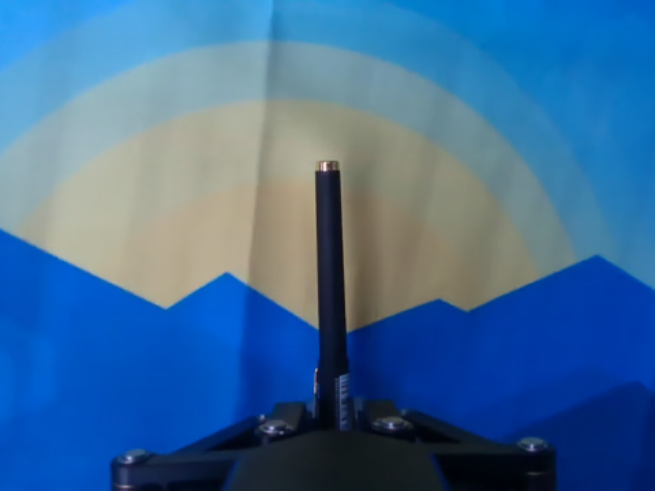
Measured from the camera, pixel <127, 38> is 244 millimeters away.
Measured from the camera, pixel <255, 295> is 275 millimeters away.
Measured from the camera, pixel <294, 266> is 277 millimeters away.
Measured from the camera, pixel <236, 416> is 283 millimeters away.
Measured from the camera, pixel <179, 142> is 255 millimeters away.
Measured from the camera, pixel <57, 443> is 266 millimeters away.
